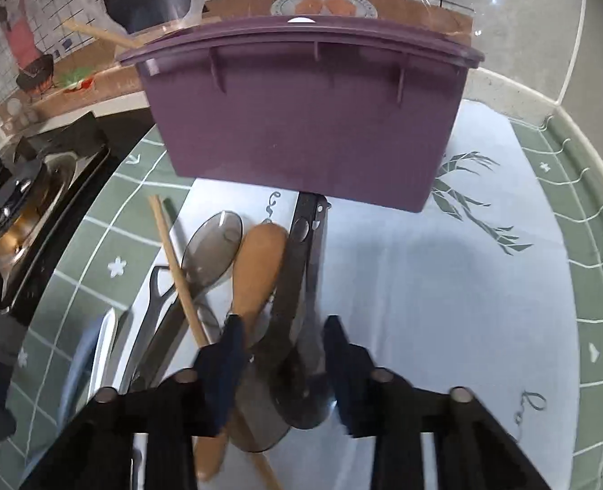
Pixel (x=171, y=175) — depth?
19.9 centimetres.
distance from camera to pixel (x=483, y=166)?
19.7 centimetres.
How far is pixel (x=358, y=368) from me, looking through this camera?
8.3 centimetres.
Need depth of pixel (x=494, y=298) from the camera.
13.3 centimetres.
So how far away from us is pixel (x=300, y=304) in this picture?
13.8 centimetres.
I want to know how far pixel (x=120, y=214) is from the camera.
17.4 centimetres.
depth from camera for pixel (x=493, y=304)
13.2 centimetres.
